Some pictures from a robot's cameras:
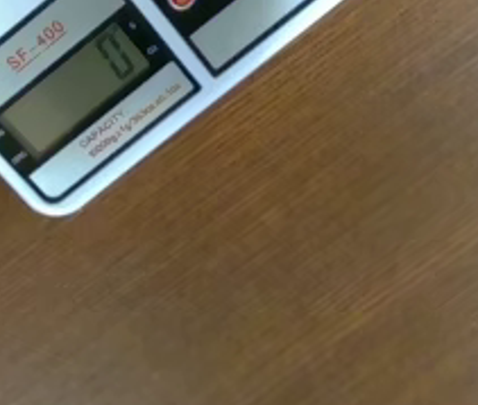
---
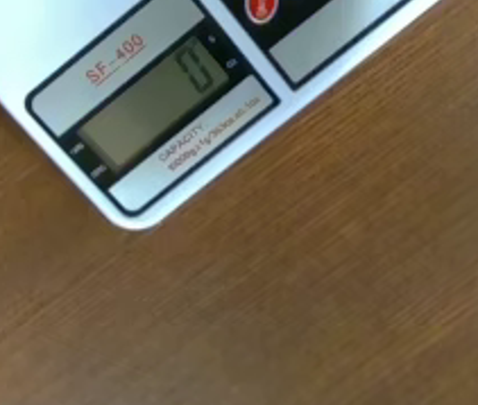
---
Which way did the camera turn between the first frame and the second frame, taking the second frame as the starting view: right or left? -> right
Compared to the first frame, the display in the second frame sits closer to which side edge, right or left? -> right
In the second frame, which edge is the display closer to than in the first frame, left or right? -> right
